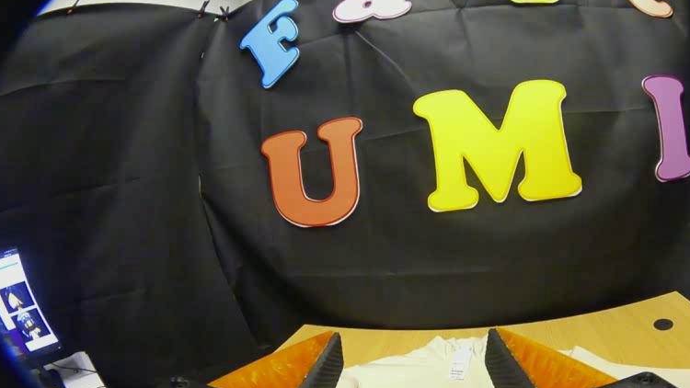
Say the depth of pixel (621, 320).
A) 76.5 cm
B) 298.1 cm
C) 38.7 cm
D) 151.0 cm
C
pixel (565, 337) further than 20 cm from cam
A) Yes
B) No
A
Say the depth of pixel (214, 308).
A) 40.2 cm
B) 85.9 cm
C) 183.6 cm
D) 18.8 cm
B
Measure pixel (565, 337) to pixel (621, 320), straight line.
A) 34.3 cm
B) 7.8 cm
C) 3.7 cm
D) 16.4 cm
D
